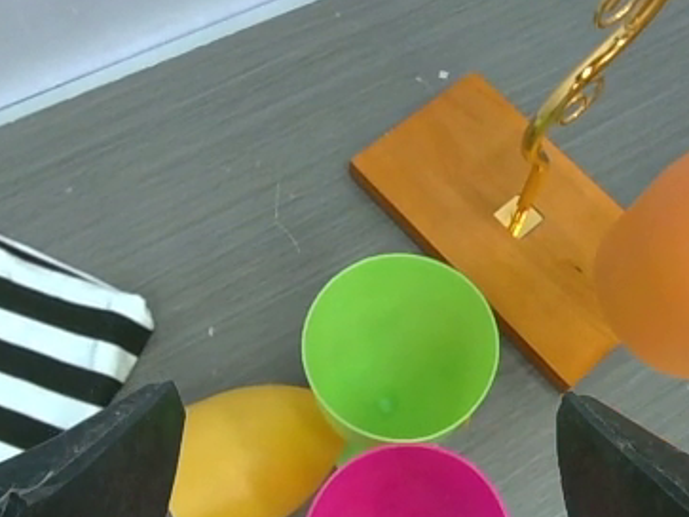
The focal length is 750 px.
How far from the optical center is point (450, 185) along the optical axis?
50.8cm

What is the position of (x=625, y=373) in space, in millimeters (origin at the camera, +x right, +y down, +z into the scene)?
(184, 75, 475)

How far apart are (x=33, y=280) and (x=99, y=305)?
0.162 feet

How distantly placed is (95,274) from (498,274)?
26.4 cm

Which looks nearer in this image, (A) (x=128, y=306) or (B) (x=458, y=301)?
(B) (x=458, y=301)

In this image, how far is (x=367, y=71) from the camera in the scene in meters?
0.571

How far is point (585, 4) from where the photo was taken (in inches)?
23.75

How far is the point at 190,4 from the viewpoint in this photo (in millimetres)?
578

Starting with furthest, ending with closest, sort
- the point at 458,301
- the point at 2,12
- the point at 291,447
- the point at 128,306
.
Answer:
the point at 2,12 > the point at 128,306 > the point at 291,447 > the point at 458,301

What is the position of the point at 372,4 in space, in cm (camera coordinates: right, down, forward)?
(2.3, -19.7, 59.8)

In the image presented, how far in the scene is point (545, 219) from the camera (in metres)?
0.498

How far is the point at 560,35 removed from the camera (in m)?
0.590

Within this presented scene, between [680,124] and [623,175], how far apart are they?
68 mm

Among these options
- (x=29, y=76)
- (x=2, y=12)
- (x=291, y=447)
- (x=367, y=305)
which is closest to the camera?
(x=367, y=305)

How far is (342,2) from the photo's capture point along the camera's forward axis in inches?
23.56

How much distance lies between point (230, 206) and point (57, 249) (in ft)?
0.386

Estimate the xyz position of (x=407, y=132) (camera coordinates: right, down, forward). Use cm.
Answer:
(4.4, -8.7, 52.5)

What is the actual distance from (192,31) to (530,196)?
0.290 meters

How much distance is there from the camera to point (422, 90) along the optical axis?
565 millimetres

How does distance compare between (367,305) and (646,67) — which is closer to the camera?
(367,305)

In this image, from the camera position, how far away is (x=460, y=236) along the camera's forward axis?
1.614 feet

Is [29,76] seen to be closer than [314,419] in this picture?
No

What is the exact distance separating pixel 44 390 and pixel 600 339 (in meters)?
0.347
